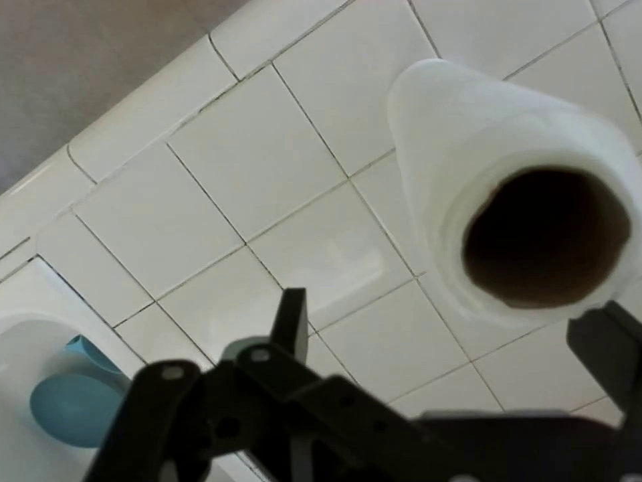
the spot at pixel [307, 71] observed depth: 38.7 centimetres
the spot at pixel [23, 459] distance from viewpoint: 74.5 centimetres
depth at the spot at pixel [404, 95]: 35.2 centimetres
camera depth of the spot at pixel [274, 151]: 41.5 centimetres
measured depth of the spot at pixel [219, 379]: 11.5 centimetres
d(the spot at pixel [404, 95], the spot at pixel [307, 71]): 8.4 centimetres
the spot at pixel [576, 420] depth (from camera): 9.2 centimetres
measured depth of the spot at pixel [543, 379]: 48.6 centimetres
